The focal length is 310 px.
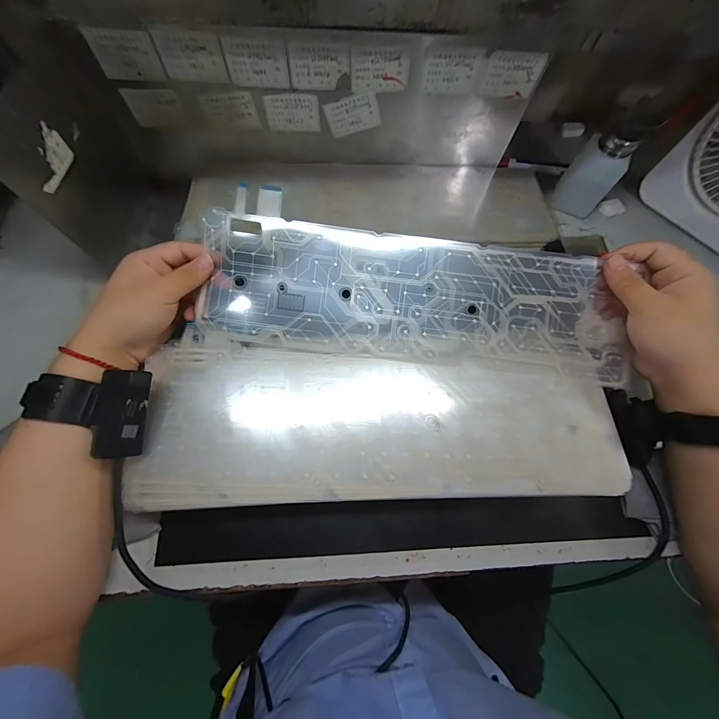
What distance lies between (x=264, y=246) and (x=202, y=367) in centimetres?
13.1

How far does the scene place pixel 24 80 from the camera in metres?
0.264

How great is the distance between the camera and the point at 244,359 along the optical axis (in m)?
0.302

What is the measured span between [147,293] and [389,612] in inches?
17.38

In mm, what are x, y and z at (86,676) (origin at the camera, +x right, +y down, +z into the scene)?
(-590, 685, 676)

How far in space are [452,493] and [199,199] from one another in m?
0.431

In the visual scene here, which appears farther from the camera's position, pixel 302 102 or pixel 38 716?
pixel 302 102

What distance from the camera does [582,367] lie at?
308mm

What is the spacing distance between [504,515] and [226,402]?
29.0cm

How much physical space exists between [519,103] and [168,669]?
1.341m

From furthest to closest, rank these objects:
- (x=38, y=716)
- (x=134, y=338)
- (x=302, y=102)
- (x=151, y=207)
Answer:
(x=151, y=207)
(x=302, y=102)
(x=134, y=338)
(x=38, y=716)

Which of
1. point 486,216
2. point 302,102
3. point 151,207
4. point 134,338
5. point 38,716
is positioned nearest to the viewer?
point 38,716

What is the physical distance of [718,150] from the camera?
0.394 meters

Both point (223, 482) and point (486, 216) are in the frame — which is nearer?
point (223, 482)

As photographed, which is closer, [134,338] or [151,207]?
[134,338]

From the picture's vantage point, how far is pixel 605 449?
0.287 metres

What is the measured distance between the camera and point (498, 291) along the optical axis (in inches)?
12.13

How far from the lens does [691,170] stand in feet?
1.329

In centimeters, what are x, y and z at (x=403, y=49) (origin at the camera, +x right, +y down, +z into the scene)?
(4.3, -30.3, 30.5)

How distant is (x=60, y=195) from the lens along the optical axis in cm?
29.0

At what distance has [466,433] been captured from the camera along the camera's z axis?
0.937 feet

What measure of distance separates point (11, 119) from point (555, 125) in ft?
2.245

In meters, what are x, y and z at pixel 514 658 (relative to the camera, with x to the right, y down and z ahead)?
(0.333, 0.643, 0.674)
